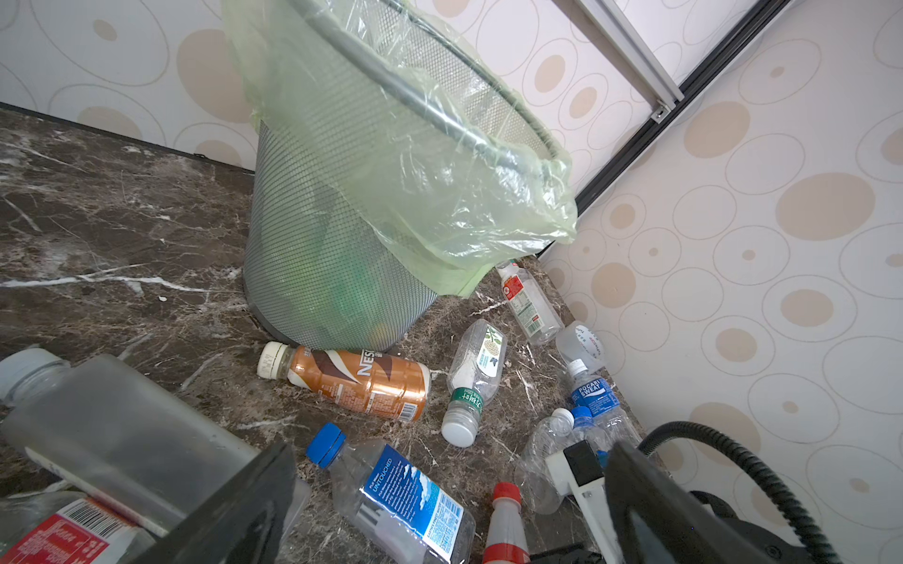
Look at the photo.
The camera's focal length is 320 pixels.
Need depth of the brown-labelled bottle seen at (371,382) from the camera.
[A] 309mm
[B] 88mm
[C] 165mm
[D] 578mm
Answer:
[A]
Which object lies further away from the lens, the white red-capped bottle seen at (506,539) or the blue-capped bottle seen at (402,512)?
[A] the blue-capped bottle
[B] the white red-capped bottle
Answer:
[B]
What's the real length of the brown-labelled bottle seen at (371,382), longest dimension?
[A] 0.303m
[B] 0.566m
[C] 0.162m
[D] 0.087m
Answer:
[C]
